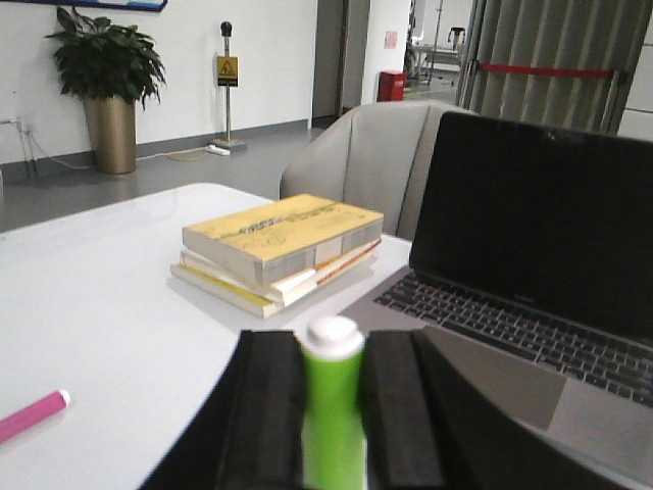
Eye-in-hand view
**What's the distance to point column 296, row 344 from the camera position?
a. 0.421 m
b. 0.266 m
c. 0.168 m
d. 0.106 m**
d

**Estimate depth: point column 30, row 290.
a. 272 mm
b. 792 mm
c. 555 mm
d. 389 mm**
c

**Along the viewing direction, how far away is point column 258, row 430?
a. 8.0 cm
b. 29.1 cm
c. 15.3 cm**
a

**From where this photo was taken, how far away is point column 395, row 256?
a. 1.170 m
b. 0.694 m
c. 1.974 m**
b

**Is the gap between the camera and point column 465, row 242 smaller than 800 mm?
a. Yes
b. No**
a

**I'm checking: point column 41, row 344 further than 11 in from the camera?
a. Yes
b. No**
a

